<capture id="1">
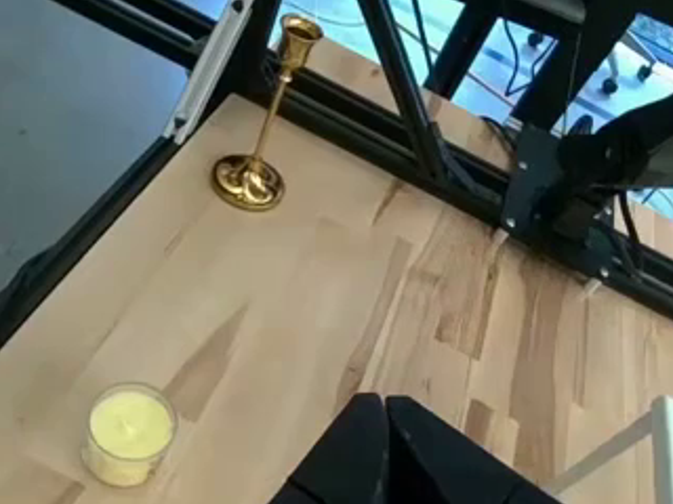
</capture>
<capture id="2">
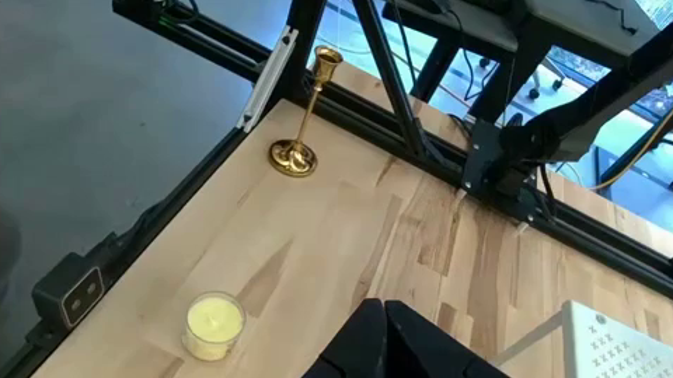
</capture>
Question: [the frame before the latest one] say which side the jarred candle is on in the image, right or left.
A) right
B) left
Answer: B) left

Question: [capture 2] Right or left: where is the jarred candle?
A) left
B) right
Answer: A) left

